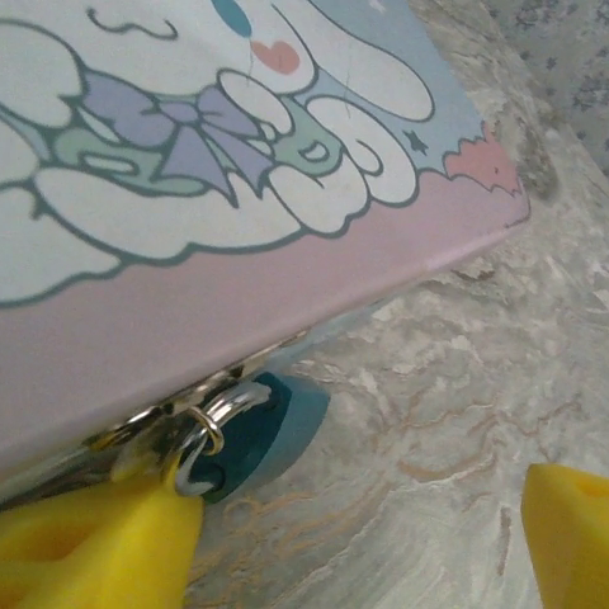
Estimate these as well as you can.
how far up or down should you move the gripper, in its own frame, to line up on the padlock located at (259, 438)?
1.1cm up

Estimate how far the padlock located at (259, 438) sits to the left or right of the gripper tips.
1.7cm left

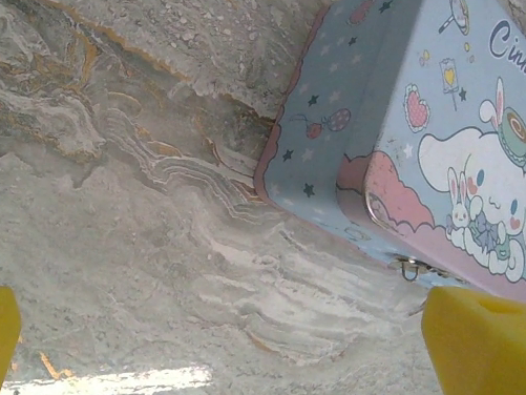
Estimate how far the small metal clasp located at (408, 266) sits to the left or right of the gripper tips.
10.0cm right

